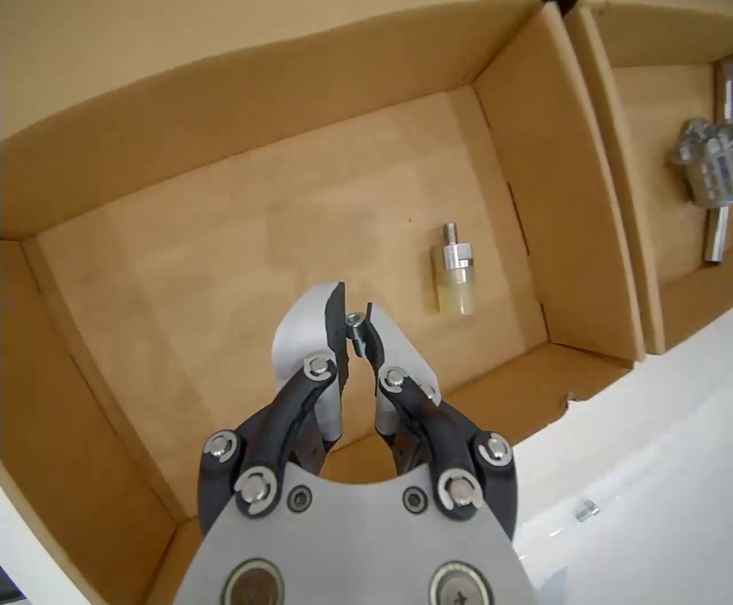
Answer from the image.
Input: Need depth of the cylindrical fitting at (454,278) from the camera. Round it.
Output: 0.17 meters.
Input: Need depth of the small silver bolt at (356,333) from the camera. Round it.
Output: 0.13 meters.
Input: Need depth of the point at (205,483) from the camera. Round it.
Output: 0.06 meters.
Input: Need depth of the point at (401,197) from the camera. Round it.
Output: 0.18 meters.
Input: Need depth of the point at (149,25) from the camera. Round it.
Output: 0.10 meters.
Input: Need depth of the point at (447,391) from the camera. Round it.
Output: 0.20 meters.
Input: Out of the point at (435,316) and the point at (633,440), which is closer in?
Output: The point at (435,316).
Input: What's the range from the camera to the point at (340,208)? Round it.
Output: 0.17 meters.
